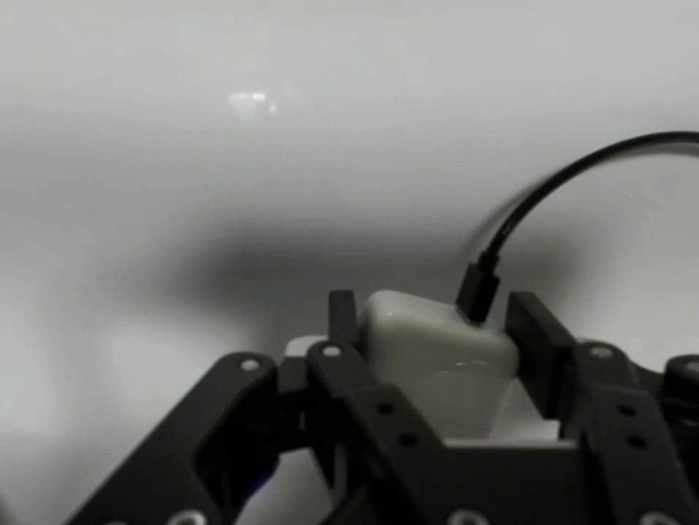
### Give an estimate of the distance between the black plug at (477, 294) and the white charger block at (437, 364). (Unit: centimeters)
2.6cm.

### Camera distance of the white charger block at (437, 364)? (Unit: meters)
0.159m.

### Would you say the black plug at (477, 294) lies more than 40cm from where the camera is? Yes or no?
No.

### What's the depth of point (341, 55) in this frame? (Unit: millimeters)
169mm.

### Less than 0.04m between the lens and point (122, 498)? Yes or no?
No.

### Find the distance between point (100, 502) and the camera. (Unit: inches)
3.1in.

